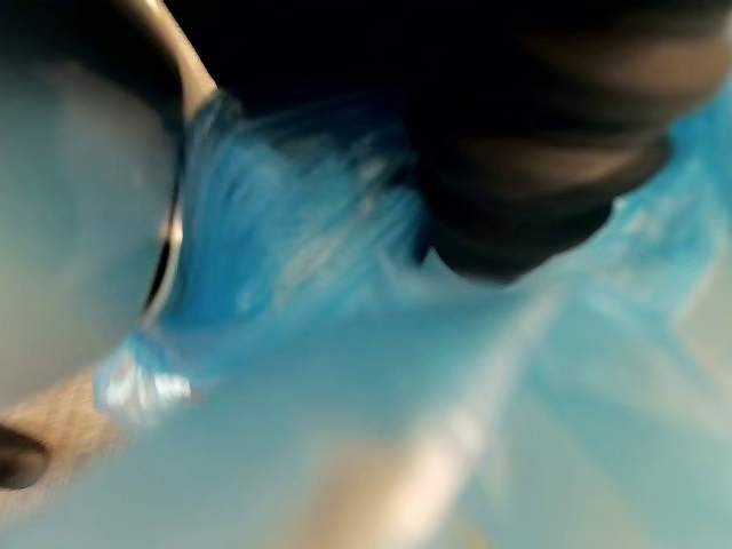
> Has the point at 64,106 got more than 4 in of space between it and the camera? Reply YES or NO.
YES
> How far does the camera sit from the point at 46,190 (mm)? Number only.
154
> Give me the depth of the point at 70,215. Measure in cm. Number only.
16.9
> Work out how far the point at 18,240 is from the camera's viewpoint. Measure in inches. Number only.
6.1
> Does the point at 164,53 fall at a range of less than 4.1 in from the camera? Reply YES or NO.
NO
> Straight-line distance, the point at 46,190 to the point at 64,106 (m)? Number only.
0.038
